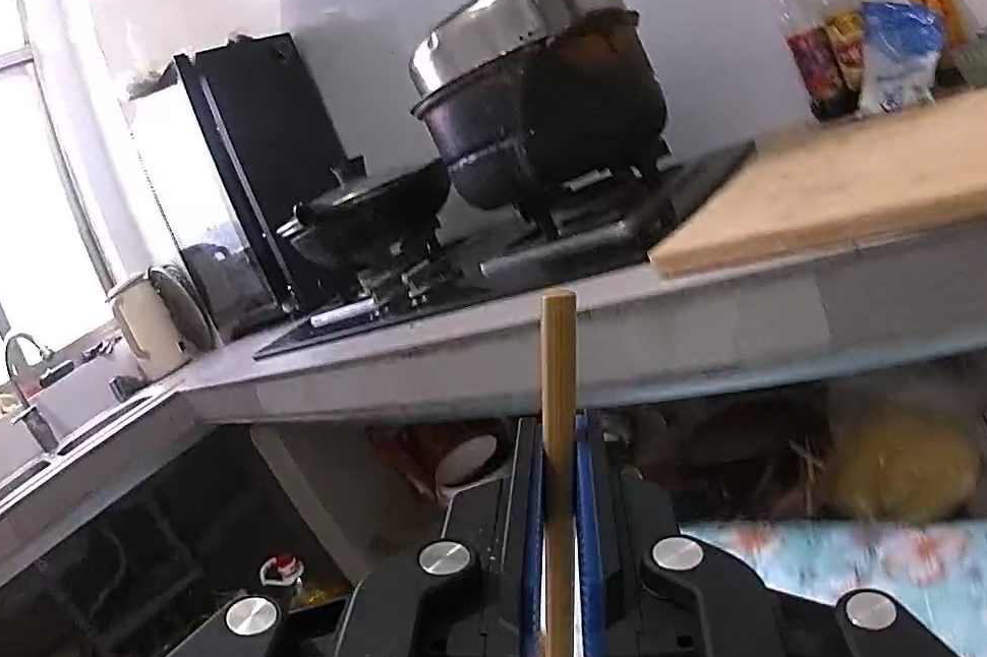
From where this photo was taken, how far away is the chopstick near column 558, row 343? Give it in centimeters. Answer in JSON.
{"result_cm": 11.3}
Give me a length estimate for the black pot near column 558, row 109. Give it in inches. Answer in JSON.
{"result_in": 9.9}
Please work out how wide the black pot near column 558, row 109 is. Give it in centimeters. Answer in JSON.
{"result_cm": 14.6}
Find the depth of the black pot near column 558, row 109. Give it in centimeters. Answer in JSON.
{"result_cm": 60.5}
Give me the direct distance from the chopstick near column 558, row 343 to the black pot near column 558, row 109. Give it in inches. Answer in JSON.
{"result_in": 20.7}
